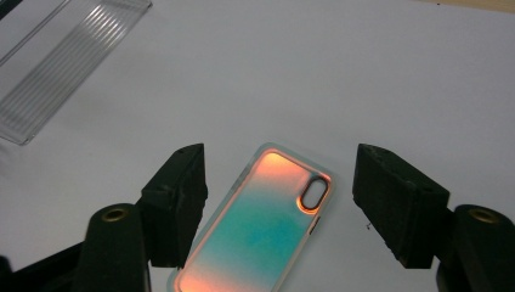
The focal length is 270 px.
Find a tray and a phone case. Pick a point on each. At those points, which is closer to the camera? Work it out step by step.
Tray: pixel (60, 67), depth ≈ 34.9 cm
Phone case: pixel (261, 231), depth ≈ 21.1 cm
Compare the depths: 21.1 < 34.9
Answer: phone case
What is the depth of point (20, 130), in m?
0.31
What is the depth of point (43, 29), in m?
0.40
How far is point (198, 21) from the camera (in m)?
0.34
